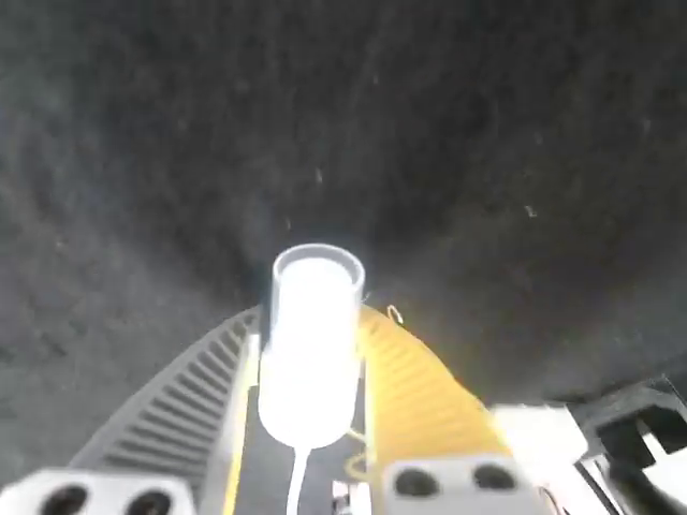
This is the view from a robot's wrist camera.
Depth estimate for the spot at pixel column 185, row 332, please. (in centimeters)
12.9cm

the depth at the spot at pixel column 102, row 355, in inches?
5.1in

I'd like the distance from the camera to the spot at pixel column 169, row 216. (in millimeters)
102mm

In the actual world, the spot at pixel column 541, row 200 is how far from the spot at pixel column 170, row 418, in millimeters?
97mm

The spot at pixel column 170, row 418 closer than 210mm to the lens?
yes

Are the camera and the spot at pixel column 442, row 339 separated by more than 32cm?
no

